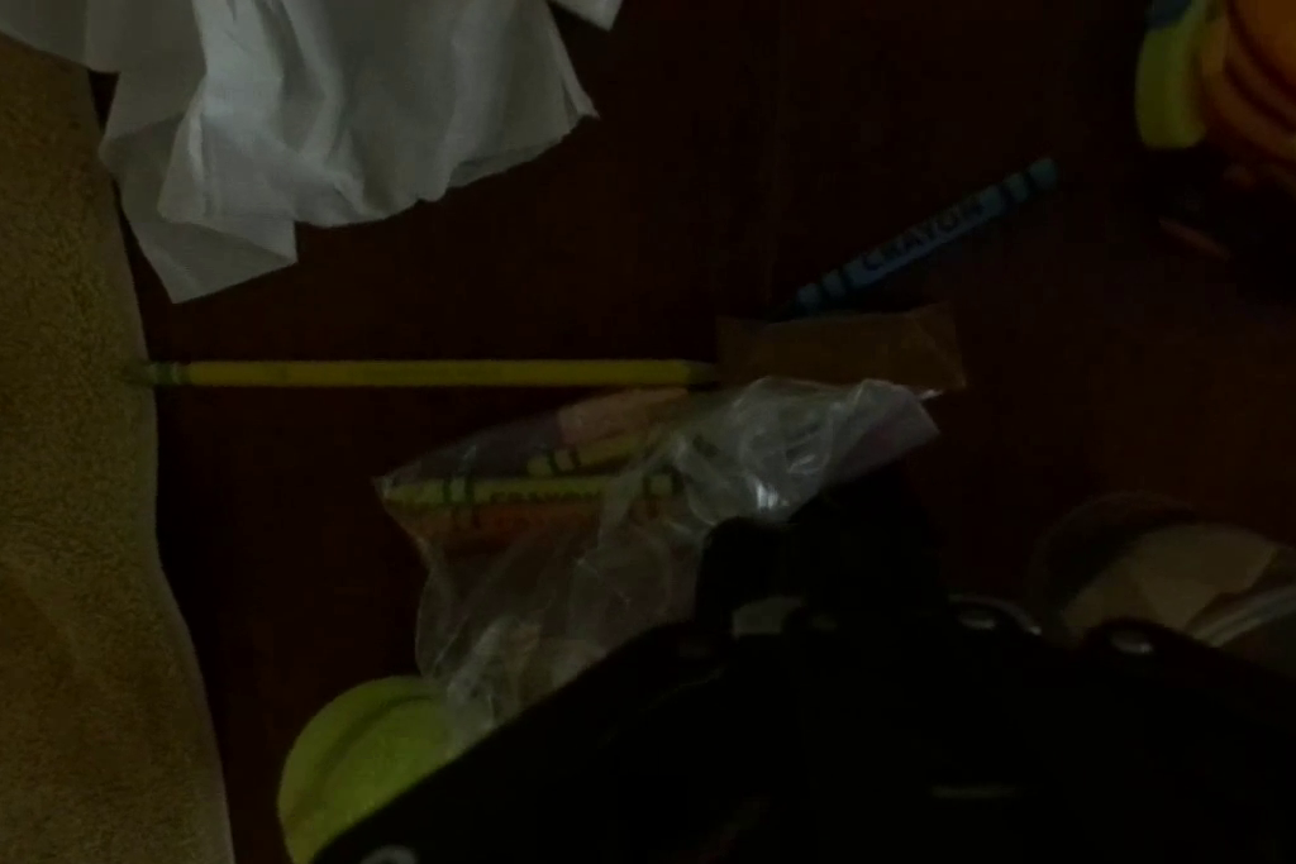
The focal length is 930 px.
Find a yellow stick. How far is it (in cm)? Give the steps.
Position in the image: (425, 373)
Endpoints: (144, 374), (713, 374)
Size in pixels = 713 - 144 = 569 px
Physical size ~ 16.4 cm
Distance from the camera = focal length * physical size / size in pixels = 930 * 16.4 / 569 = 26.8 cm
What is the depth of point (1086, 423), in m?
0.263
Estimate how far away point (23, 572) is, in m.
0.276
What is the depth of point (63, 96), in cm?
24.6
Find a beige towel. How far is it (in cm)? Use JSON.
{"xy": [8, 533], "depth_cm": 26.4}
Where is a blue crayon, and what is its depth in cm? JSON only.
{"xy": [927, 233], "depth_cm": 24.6}
